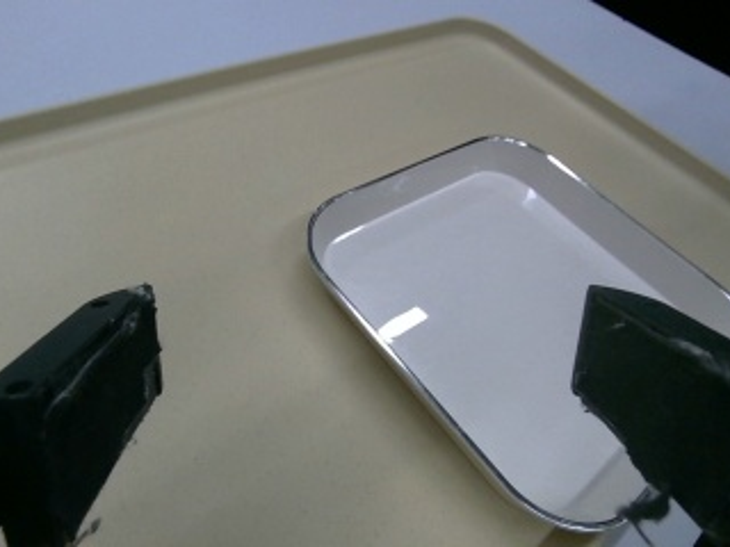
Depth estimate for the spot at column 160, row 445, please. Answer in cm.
That's 16.0 centimetres.
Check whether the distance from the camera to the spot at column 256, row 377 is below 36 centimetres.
yes
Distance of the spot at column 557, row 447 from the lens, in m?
0.201 metres, roughly.
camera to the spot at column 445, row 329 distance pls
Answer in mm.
Roughly 222 millimetres from the viewpoint.
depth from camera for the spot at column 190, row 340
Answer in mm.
It's 186 millimetres away.
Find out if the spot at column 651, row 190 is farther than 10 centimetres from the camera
yes
